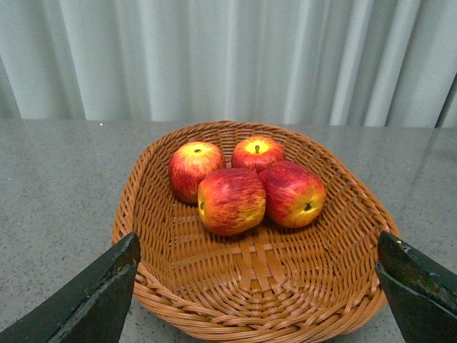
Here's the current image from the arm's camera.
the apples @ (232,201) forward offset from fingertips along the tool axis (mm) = 139
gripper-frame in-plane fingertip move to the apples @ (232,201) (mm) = left: 5, down: 83
